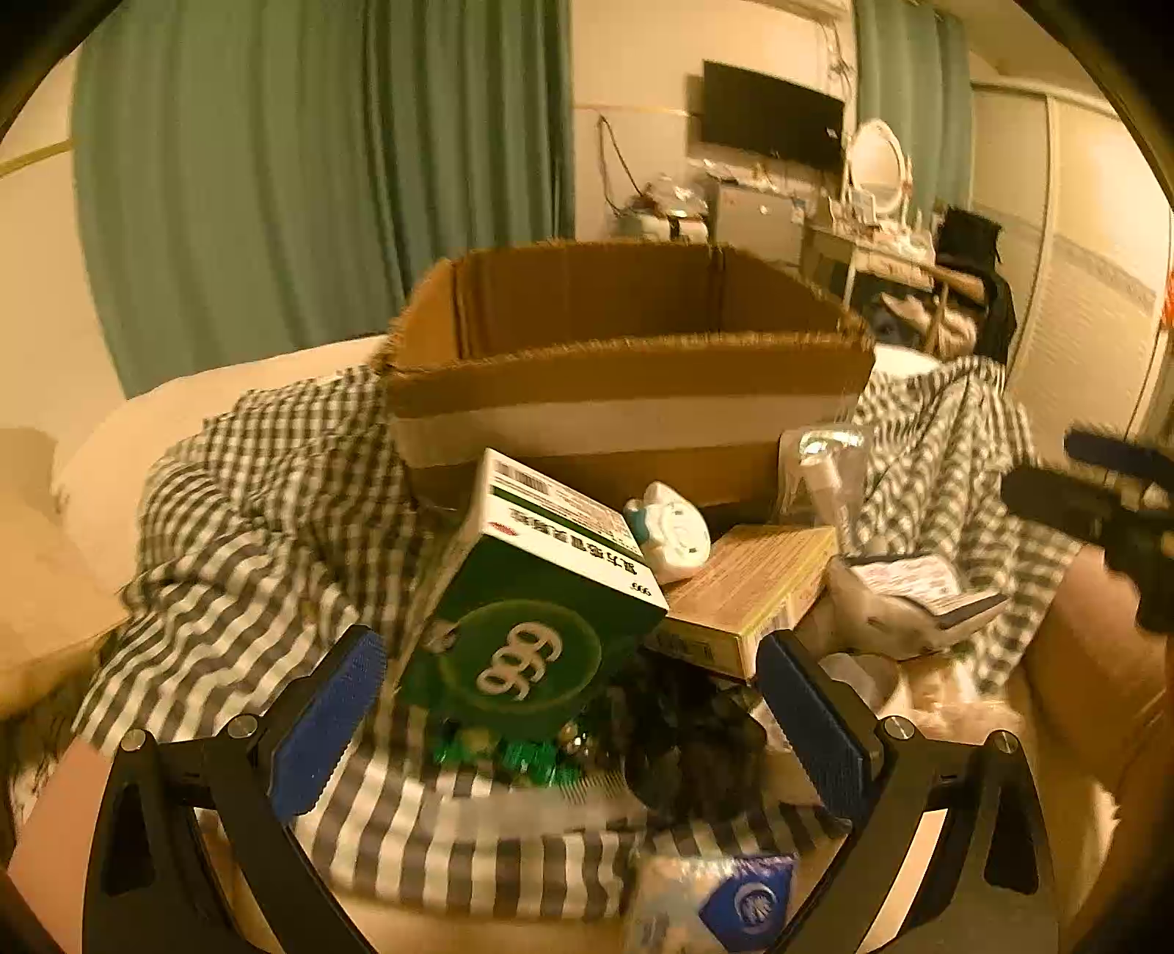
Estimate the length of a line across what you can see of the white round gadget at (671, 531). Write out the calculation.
Physical size ≈ 5.1 cm
Opposite edges: (648, 486), (693, 575)
Size in pixels = √((693 − 648)² + (575 − 486)²) = 100 px
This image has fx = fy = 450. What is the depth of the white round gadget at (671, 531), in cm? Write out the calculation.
Depth = focal length × physical size ÷ size in pixels = 450 × 5.1 ÷ 100 = 22.9 cm
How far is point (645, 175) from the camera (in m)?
1.589
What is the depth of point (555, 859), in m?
0.138
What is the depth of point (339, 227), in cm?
141.2
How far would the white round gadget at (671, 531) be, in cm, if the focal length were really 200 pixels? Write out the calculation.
Depth = focal length × physical size ÷ size in pixels = 200 × 5.1 ÷ 100 = 10.2 cm
